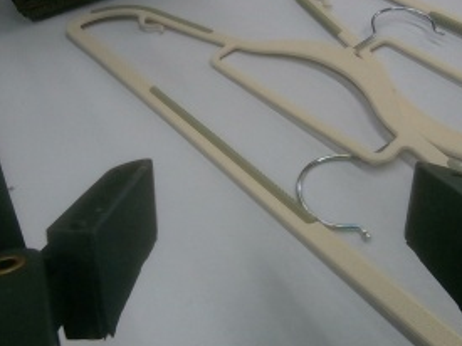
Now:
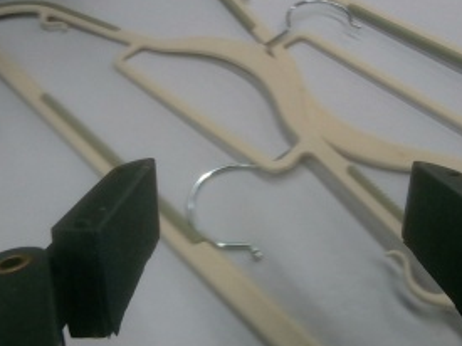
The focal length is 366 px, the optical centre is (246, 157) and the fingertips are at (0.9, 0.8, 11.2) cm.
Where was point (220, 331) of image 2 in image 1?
[340, 301]
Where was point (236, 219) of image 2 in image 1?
[344, 203]
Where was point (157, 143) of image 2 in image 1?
[259, 134]
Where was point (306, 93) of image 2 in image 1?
[398, 93]
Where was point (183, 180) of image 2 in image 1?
[290, 168]
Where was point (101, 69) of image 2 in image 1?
[200, 67]
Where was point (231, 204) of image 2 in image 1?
[336, 190]
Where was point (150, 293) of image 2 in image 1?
[270, 265]
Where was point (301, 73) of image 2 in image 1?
[390, 75]
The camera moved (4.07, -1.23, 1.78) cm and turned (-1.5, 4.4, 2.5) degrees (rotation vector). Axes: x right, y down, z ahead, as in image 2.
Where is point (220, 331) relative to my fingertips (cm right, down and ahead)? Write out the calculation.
Same point in image 1: (340, 301)
Lens distortion: small
With the camera's turn undone = (340, 301) rotated by (1.5, -4.4, -2.5) degrees = (316, 284)
Parallax in x = 316 - 220 = 96 px
Pixels from centre = 316 - 246 = 70 px
Depth = (focal length * move right - pixels from centre * move ahead) / parallax = (366 * 4.07 - 70 * 1.78) / 96 = (1489.62 - 124.6) / 96 = 1365.02 / 96 = 14.2 cm
Right of the camera = (x - centre x) * depth / focal length = (220 - 246) * 14.2 / 366 = -1.0 cm
Down from the camera = (y - centre y) * depth / focal length = (331 - 157) * 14.2 / 366 = 6.8 cm
From the fingertips = (right, down, depth) - fingertips = (-1.0, 6.8, 14.2) - (0.9, 0.8, 11.2) = (-1.9, 6.0, 3.0) cm
If I closed now, would that point be between the fingertips? no
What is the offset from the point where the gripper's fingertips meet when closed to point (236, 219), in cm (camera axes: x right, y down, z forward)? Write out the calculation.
Same point in image 1: (344, 203)
Lens distortion: small
With the camera's turn undone = (344, 203) rotated by (1.5, -4.4, -2.5) degrees = (316, 189)
Parallax in x = 316 - 236 = 80 px
Pixels from centre = 316 - 246 = 70 px
Depth = (focal length * move right - pixels from centre * move ahead) / parallax = (366 * 4.07 - 70 * 1.78) / 80 = (1489.62 - 124.6) / 80 = 1365.02 / 80 = 17.1 cm
Right of the camera = (x - centre x) * depth / focal length = (236 - 246) * 17.1 / 366 = -0.5 cm
Down from the camera = (y - centre y) * depth / focal length = (219 - 157) * 17.1 / 366 = 2.9 cm
From the fingertips = (right, down, depth) - fingertips = (-0.5, 2.9, 17.1) - (0.9, 0.8, 11.2) = (-1.4, 2.1, 5.9) cm
If I closed now, would that point be between the fingertips? no
